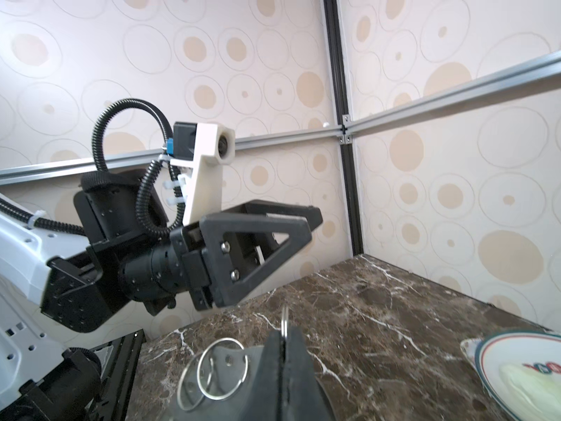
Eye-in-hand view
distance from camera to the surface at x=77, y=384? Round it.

0.32 meters.

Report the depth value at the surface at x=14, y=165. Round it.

0.52 meters.

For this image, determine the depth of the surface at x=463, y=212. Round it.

0.54 meters.

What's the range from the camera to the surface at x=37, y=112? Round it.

0.52 meters.

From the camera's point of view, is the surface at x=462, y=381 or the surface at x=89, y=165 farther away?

The surface at x=89, y=165.

